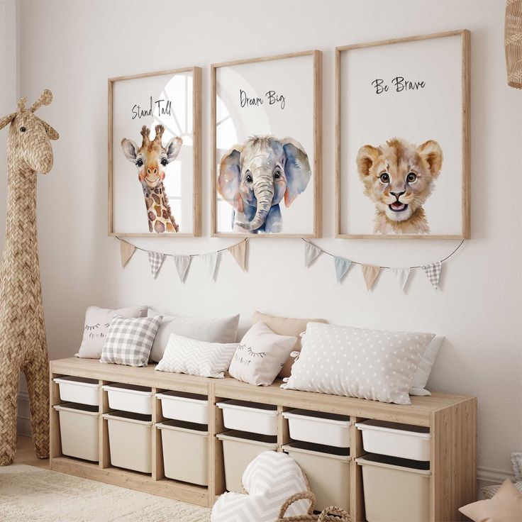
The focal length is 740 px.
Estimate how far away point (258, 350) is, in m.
3.090
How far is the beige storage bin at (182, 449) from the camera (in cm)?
322.3
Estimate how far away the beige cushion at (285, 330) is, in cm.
325.0
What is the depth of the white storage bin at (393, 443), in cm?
269.1
